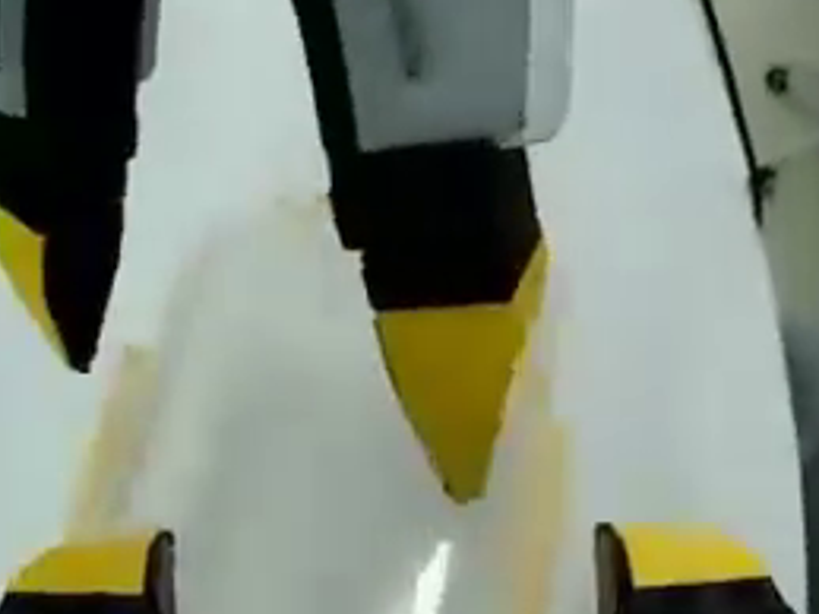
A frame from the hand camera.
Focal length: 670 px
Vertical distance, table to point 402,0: 7.0 inches
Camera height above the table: 8.8 inches
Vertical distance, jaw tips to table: 3.7 inches
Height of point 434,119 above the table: 6.5 inches
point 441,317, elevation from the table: 5.5 inches
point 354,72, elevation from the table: 6.7 inches
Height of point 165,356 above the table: 0.0 inches
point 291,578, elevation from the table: 0.0 inches
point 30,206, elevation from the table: 5.2 inches
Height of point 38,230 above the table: 5.1 inches
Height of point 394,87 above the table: 6.6 inches
